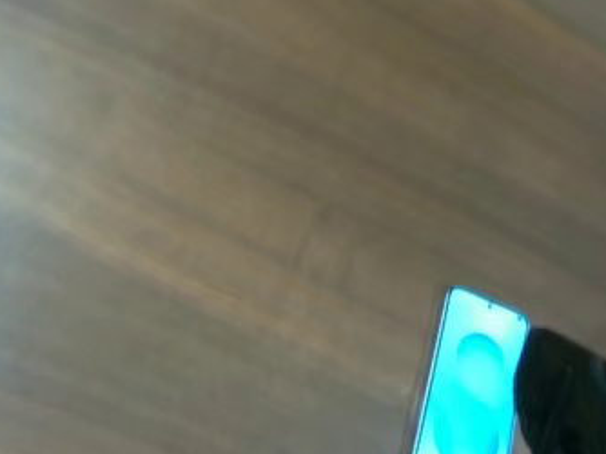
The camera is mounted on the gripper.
In the approach direction, what's the distance between the fingertips and the phone near (465, 427) in inches? Round it.

8 inches along the approach axis.

Is the phone near (465, 427) left or right of the gripper, and by how much in inches? Round it.

Probably 6 inches right.

